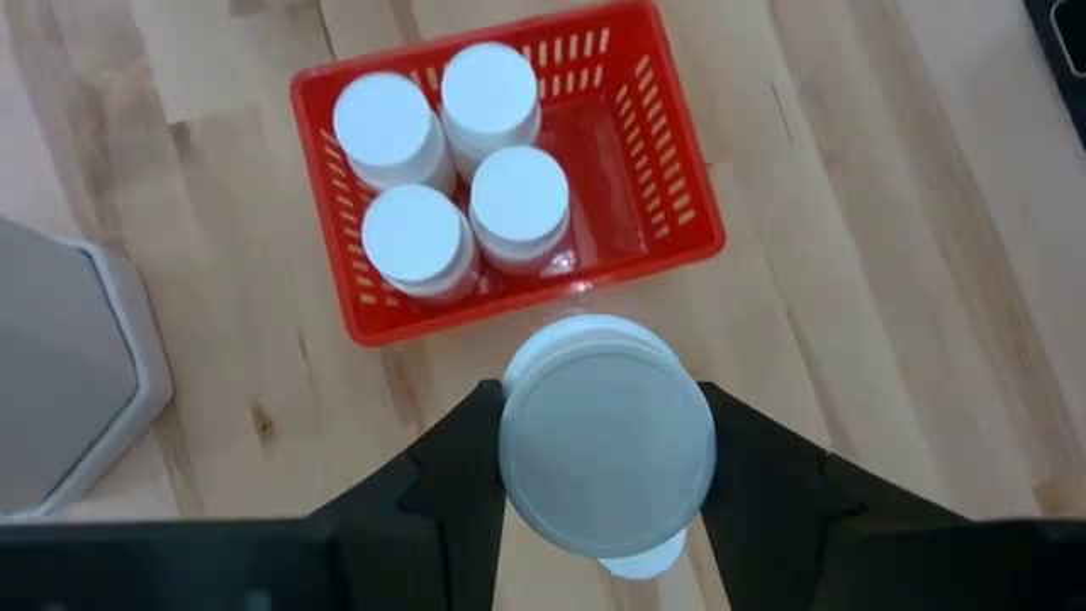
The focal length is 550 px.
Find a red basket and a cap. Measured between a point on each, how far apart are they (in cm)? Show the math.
Red basket: pixel (616, 134), depth ≈ 28.2 cm
Cap: pixel (608, 435), depth ≈ 8.7 cm
Gap across the image ≈ 11.3 cm
Depth gap = 28.2 − 8.7 = 19.5 cm
Straight-line distance = √(gap across the image² + depth gap²) = √(11.3² + 19.5²) = 22.5 cm
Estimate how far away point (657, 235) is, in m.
0.26
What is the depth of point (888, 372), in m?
0.28
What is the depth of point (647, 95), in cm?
24.7
